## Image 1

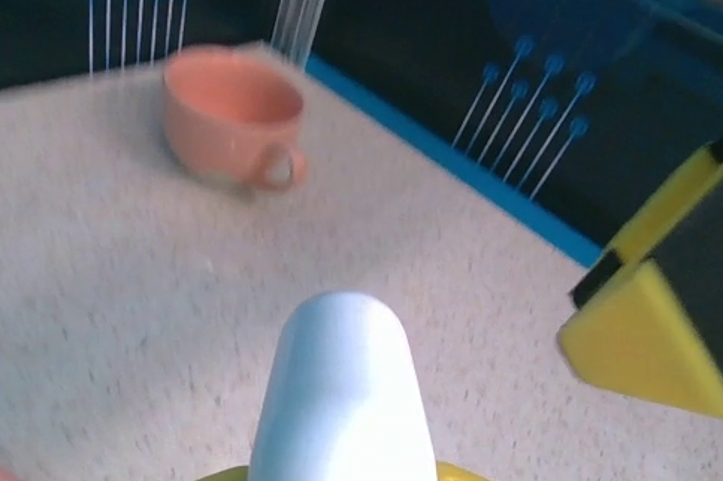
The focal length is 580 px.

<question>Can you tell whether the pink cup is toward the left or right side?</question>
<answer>left</answer>
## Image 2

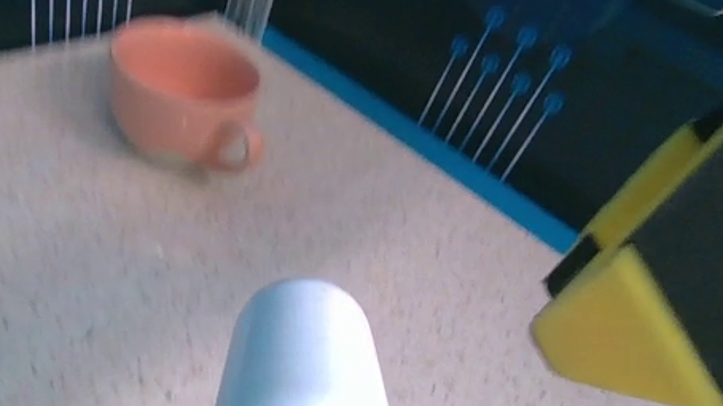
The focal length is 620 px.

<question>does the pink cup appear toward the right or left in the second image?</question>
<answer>left</answer>
